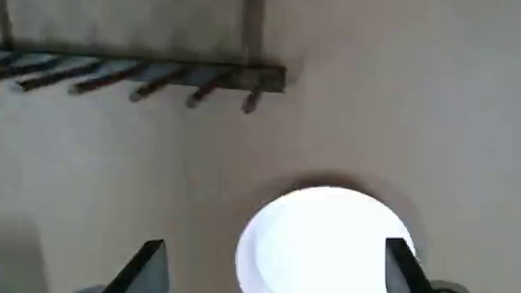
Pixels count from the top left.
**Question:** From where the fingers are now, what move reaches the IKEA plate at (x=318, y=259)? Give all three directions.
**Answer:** 1.1 inches right, 5.3 inches down and 9.2 inches forward

